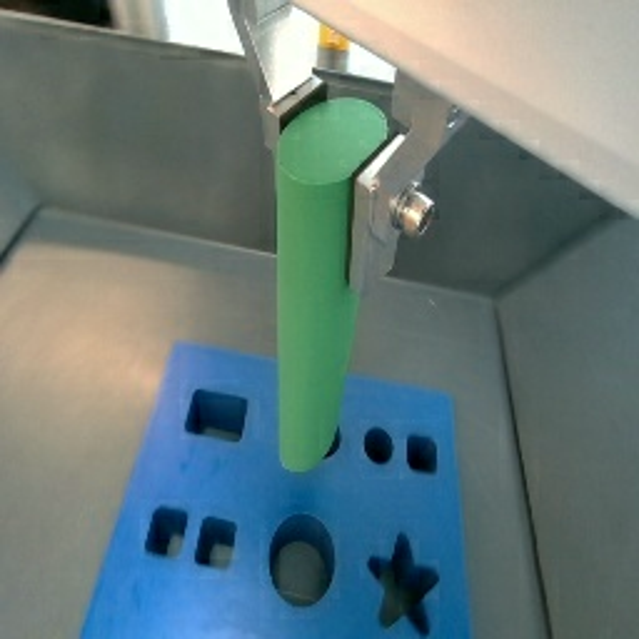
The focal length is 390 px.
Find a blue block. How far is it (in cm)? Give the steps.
Pixel: (208, 475)
Edge pixels: (128, 491), (458, 491)
Size in pixels = 458 - 128 = 330 px
Physical size ≈ 22.8 cm
Depth = focal length * physical size / size in pixels = 390 * 22.8 / 330 = 26.9 cm
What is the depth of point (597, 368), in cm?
32.6
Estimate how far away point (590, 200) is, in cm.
36.5
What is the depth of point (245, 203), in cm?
42.1
